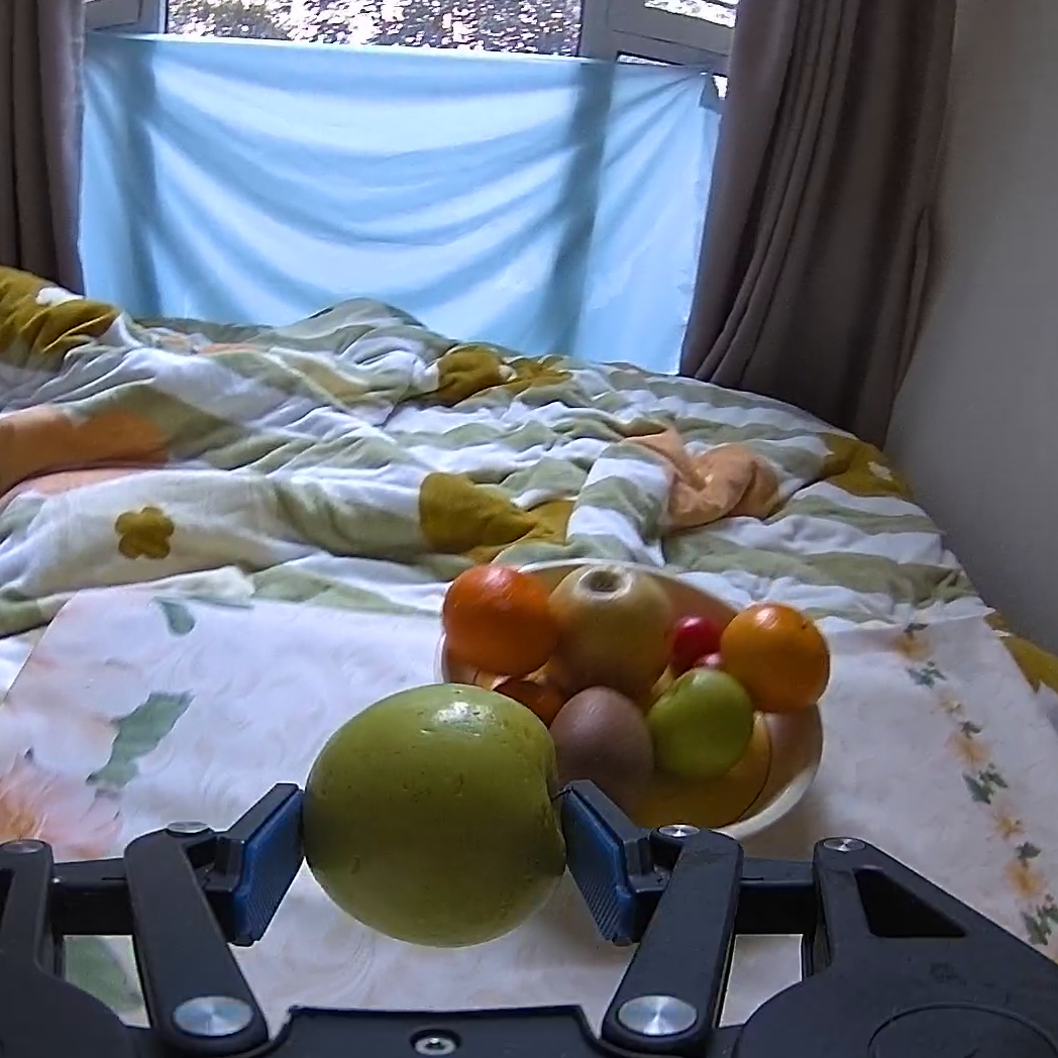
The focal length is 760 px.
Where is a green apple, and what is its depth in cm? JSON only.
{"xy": [431, 818], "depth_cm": 12.4}
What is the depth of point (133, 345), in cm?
91.2
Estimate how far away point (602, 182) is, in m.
1.297
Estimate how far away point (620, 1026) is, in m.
0.061
